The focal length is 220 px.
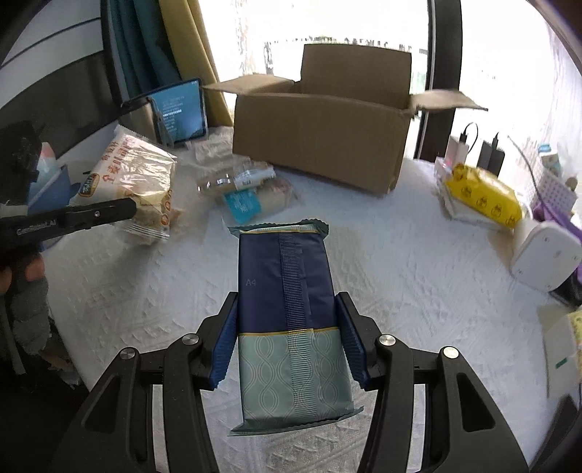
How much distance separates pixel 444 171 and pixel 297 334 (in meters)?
0.39

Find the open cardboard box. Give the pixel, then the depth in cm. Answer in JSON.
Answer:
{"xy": [320, 135], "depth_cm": 28.3}

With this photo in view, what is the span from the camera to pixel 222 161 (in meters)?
0.41

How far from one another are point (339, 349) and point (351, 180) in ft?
0.81

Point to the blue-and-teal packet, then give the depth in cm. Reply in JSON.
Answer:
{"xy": [287, 302], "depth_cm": 10.8}

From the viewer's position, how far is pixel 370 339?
0.253ft

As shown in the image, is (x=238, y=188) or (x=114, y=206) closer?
(x=114, y=206)

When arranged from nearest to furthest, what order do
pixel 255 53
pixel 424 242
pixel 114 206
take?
pixel 114 206 → pixel 424 242 → pixel 255 53

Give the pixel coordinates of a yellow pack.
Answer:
[484, 197]

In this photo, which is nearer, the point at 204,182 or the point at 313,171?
the point at 204,182

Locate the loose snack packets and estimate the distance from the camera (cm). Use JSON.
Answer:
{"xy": [247, 189], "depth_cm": 27.3}

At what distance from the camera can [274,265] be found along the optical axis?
12.0 cm

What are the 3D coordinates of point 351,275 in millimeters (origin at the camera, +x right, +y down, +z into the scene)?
(63, 38, 216)

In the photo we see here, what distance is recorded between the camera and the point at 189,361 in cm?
6.4

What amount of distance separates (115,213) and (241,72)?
1927 mm

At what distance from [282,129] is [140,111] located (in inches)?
12.11

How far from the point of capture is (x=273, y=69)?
1602 mm

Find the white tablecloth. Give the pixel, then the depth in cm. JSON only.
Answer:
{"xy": [418, 277], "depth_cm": 20.5}

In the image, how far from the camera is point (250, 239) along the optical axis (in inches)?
5.09

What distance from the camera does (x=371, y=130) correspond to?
0.25 meters

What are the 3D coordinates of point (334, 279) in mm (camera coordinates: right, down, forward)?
(46, 41, 215)

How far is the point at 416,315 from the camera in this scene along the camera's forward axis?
17.6 centimetres
